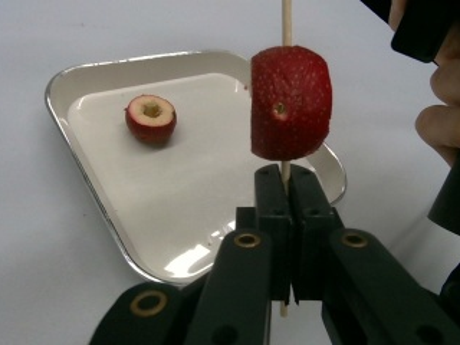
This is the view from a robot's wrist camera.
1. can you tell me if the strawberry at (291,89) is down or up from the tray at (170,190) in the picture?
up
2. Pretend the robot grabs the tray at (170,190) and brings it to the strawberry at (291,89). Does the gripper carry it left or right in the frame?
right
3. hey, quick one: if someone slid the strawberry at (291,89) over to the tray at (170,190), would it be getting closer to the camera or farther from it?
farther
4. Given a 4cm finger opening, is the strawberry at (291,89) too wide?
no
